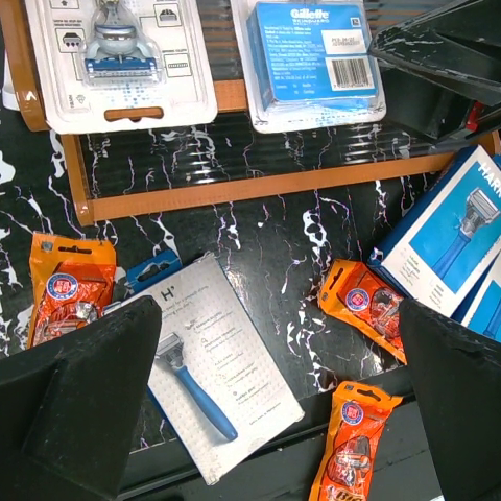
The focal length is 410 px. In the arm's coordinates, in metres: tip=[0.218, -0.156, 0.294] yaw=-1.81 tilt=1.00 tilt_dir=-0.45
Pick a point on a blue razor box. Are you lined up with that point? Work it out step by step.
Blue razor box: pixel (308, 46)
Going straight down, the gripper lands at: (202, 300)
Error right in the picture ≈ 0.049 m
Error up in the picture ≈ 0.175 m
Picture right, in the arm's axes = (cos(yaw), sin(yaw)) = (cos(-1.81), sin(-1.81)) = (-0.237, -0.972)
Picture up, in the arm's axes = (-sin(yaw), cos(yaw)) = (0.972, -0.237)
Move = error right × picture right + error up × picture up = 0.049 × (-0.237, -0.972) + 0.175 × (0.972, -0.237) = (0.158, -0.089) m
New position = tip + move = (0.218, -0.156) + (0.158, -0.089) = (0.376, -0.245) m
Length of the move = √(0.158² + (-0.089)²) = 0.181 m
Lined up (within 0.02 m)? 0.181 ≥ 0.02, so no
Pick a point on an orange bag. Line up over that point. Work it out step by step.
Orange bag: pixel (71, 270)
Going straight down, the gripper lands at: (202, 300)
Error right in the picture ≈ -0.117 m
Error up in the picture ≈ 0.026 m
Picture right, in the arm's axes = (cos(yaw), sin(yaw)) = (cos(-1.81), sin(-1.81)) = (-0.237, -0.972)
Picture up, in the arm's axes = (-sin(yaw), cos(yaw)) = (0.972, -0.237)
Move = error right × picture right + error up × picture up = -0.117 × (-0.237, -0.972) + 0.026 × (0.972, -0.237) = (0.053, 0.108) m
New position = tip + move = (0.218, -0.156) + (0.053, 0.108) = (0.271, -0.048) m
Length of the move = √(0.053² + 0.108²) = 0.120 m
Already lined up (within 0.02 m)? 0.120 ≥ 0.02, so no
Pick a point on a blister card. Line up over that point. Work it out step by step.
Blister card: pixel (117, 60)
Going straight down, the gripper lands at: (202, 300)
Error right in the picture ≈ -0.072 m
Error up in the picture ≈ 0.147 m
Picture right, in the arm's axes = (cos(yaw), sin(yaw)) = (cos(-1.81), sin(-1.81)) = (-0.237, -0.972)
Picture up, in the arm's axes = (-sin(yaw), cos(yaw)) = (0.972, -0.237)
Move = error right × picture right + error up × picture up = -0.072 × (-0.237, -0.972) + 0.147 × (0.972, -0.237) = (0.160, 0.035) m
New position = tip + move = (0.218, -0.156) + (0.160, 0.035) = (0.378, -0.121) m
Length of the move = √(0.160² + 0.035²) = 0.164 m
Already lined up (within 0.02 m)? 0.164 ≥ 0.02, so no
